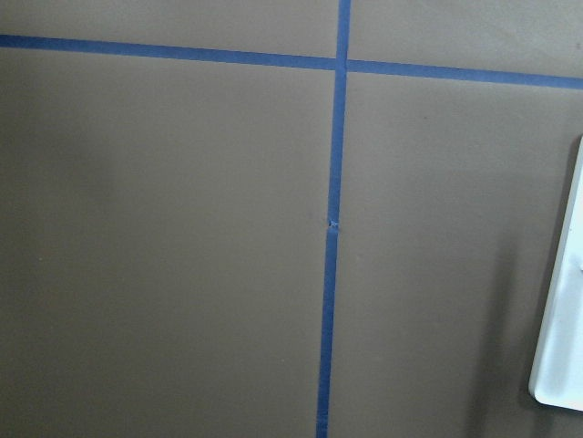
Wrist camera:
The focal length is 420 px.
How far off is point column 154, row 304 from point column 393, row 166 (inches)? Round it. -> 9 in
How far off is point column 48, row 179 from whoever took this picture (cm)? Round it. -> 34 cm
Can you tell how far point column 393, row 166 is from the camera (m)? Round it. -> 0.36 m
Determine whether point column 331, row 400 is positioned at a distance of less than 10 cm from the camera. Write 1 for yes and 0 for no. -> 0
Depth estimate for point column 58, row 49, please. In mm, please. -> 338 mm
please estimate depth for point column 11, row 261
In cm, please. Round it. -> 34 cm
